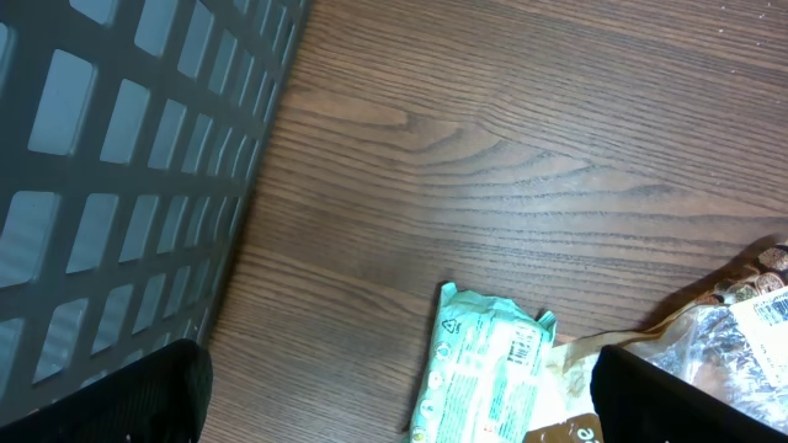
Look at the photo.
fingertip distance (the grey basket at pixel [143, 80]) = 12.0cm
fingertips to the teal packet = 17.9cm
